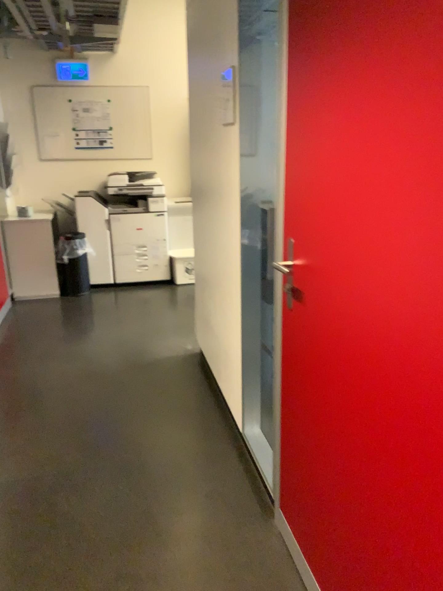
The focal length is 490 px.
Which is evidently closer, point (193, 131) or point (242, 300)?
point (242, 300)

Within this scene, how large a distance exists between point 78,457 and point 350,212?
1.83m

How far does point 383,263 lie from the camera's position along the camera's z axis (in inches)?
39.5

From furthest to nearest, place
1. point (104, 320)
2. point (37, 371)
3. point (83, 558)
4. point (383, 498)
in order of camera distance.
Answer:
point (104, 320), point (37, 371), point (83, 558), point (383, 498)

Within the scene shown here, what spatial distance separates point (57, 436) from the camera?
2502mm

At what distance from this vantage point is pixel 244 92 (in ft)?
6.38

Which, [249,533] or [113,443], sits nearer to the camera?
[249,533]

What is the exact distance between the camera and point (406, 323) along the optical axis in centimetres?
94

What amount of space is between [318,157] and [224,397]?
1718mm

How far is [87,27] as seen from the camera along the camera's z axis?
3982mm

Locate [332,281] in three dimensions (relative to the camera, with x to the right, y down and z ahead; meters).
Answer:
(0.29, -0.02, 1.26)

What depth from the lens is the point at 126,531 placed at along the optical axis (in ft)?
6.20

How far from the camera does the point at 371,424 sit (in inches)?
43.7

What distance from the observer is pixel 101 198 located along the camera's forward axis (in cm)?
499

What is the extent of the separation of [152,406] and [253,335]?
0.87 m

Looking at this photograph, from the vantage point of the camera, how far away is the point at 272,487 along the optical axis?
2021mm

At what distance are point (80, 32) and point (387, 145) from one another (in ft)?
12.5

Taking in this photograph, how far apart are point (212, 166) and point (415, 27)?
6.36ft

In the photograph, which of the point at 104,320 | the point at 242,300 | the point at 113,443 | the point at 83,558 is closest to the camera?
the point at 83,558

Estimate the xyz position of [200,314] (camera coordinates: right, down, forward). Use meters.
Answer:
(-0.13, 0.17, 3.31)

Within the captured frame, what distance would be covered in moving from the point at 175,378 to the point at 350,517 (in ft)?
6.47

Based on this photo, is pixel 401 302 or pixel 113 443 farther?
pixel 113 443

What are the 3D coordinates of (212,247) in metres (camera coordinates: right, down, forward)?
(-0.05, -0.24, 2.84)
